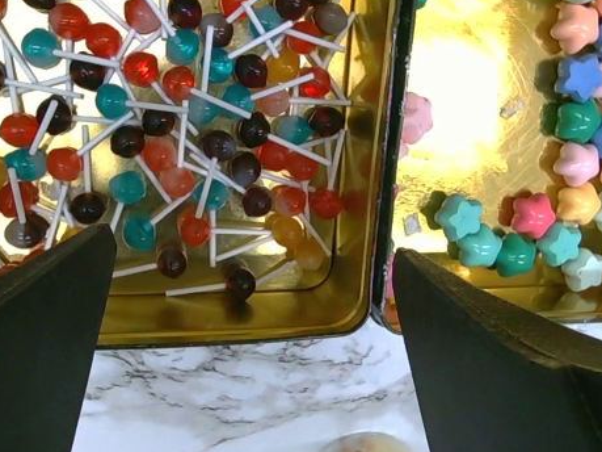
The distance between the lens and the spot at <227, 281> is 0.24 m.
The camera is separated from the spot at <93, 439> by 0.25 m.
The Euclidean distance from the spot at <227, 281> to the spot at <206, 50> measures 0.10 m.
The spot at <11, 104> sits 0.20 m from the camera.
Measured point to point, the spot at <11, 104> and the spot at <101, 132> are 0.04 m apart.
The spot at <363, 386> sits 0.29 m from the camera.
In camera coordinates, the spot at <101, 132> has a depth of 0.21 m.
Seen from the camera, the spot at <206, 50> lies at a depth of 0.20 m.
